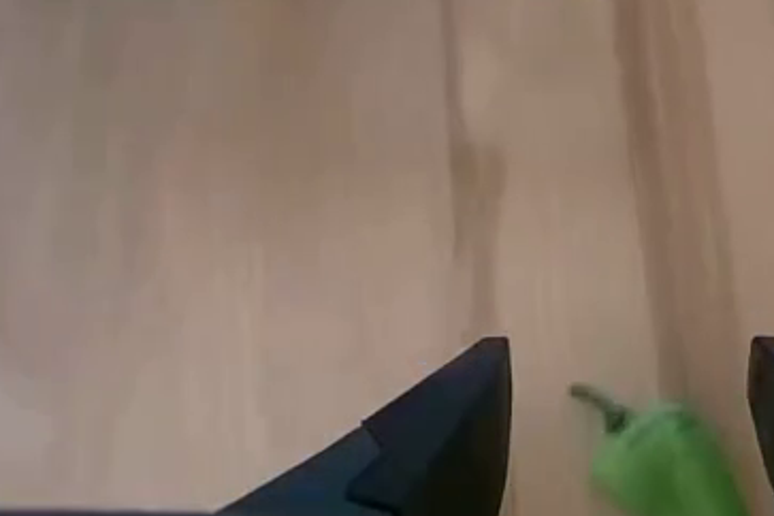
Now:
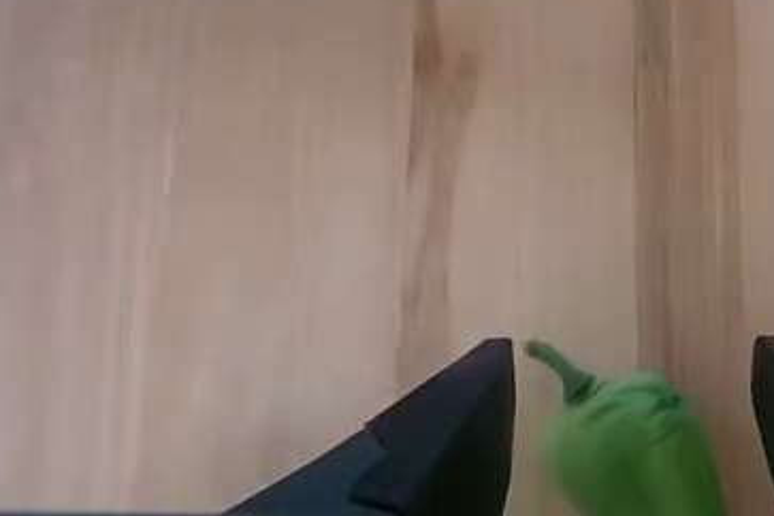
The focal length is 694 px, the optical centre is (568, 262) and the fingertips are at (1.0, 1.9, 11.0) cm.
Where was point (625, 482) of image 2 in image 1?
[661, 493]
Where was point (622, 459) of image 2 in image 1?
[655, 473]
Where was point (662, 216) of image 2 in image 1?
[665, 265]
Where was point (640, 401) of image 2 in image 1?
[666, 426]
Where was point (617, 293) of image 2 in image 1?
[636, 335]
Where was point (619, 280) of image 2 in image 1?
[637, 324]
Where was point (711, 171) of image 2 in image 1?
[701, 224]
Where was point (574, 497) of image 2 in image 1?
[622, 508]
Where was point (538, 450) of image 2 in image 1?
[588, 472]
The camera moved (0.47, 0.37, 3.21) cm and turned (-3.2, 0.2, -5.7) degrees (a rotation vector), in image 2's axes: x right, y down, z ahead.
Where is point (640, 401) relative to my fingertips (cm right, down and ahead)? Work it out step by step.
In image 1: (666, 426)
Lens distortion: small
With the camera's turn undone = (666, 426) rotated by (3.2, -0.2, 5.7) degrees = (648, 394)
Disparity in x = 648 - 640 = 8 px, too small to triangulate
Depth by eye: about 12.1 cm
Right of the camera = (x - centre x) * depth / focal length = (640 - 568) * 12.1 / 694 = 1.3 cm
Down from the camera = (y - centre y) * depth / focal length = (401 - 262) * 12.1 / 694 = 2.4 cm
Offset = (right, down, depth) - fingertips = (1.3, 2.4, 12.1) - (1.0, 1.9, 11.0) = (0.3, 0.5, 1.1) cm
Would closing now pinch that exact spot? maybe
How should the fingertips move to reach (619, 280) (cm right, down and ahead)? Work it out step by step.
In image 1: (637, 324)
Lens distortion: small
With the camera's turn undone = (637, 324) rotated by (3.2, -0.2, 5.7) degrees = (630, 292)
Disparity in y = 292 - 280 = 12 px
Pixels from centre = 292 - 262 = 30 px
Depth = (focal length * move down - pixels from centre * move ahead) / disparity = (694 * 0.37 - 30 * 3.21) / 12 = (256.78 - 96.3) / 12 = 160.48 / 12 = 13.4 cm
Right of the camera = (x - centre x) * depth / focal length = (619 - 568) * 13.4 / 694 = 1.0 cm
Down from the camera = (y - centre y) * depth / focal length = (280 - 262) * 13.4 / 694 = 0.3 cm
Offset = (right, down, depth) - fingertips = (1.0, 0.3, 13.4) - (1.0, 1.9, 11.0) = (0.0, -1.6, 2.4) cm
Would closing now pinch that exact spot? no
